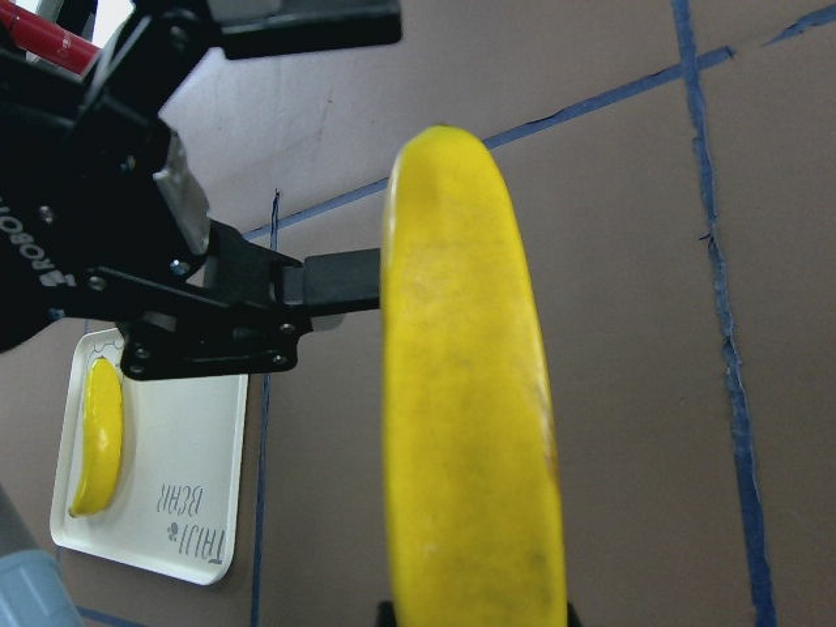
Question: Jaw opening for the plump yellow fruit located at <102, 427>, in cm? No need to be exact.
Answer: 4

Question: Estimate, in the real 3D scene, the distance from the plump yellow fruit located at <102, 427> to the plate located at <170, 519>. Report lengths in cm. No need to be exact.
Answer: 15

